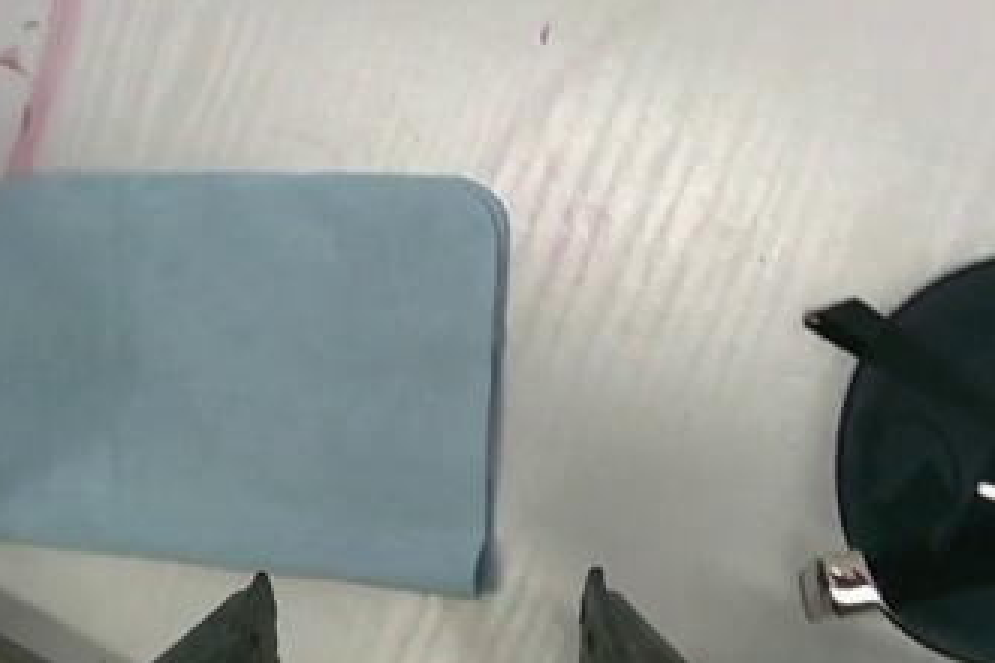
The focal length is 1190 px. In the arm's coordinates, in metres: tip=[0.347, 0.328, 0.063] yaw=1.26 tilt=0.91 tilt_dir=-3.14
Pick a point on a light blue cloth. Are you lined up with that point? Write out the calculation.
Light blue cloth: at (182, 366)
Where the gripper would land if lowered straight down: (544, 576)
Error right in the image ~ -0.068 m
Error up in the image ~ 0.037 m
Image right, in the arm's axes = (cos(yaw), sin(yaw)) = (cos(1.26), sin(1.26)) = (0.306, 0.952)
Image up, in the arm's axes = (-sin(yaw), cos(yaw)) = (-0.952, 0.306)
Move = error right * image right + error up * image up = -0.068 * (0.306, 0.952) + 0.037 * (-0.952, 0.306) = (-0.056, -0.053) m
New position = tip + move = (0.347, 0.328) + (-0.056, -0.053) = (0.291, 0.275) m
Distance to move = sqrt((-0.056)**2 + (-0.053)**2) = 0.077 m
Lined up (within 0.02 m)? 0.077 >= 0.02, so no
